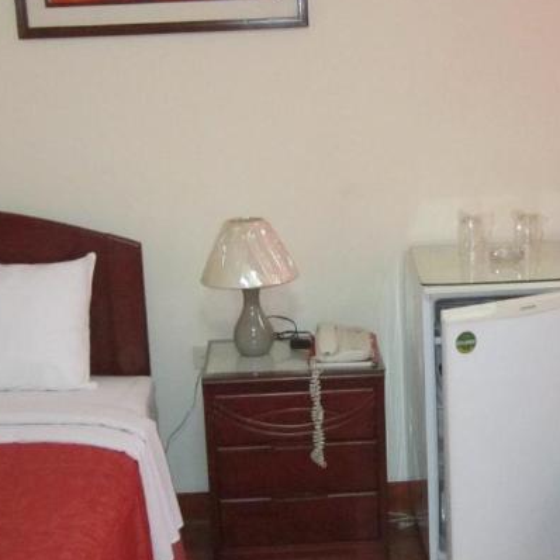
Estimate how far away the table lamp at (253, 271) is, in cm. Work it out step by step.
Edges: (274, 227), (234, 344)
True size parallel to the image plane ≈ 34.2 cm
Apparent size = √((274 − 234)² + (344 − 227)²) = 124 px
Focal length ≈ 1140 px
Depth = focal length × true size ÷ apparent size = 1140 × 34.2 ÷ 124 = 314.4 cm
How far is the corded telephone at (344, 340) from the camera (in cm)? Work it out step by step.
Edges: (314, 344), (375, 344)
True size parallel to the image plane ≈ 17.5 cm
Apparent size = 375 − 314 = 61 px
Depth = focal length × true size ÷ apparent size = 1140 × 17.5 ÷ 61 = 327.0 cm
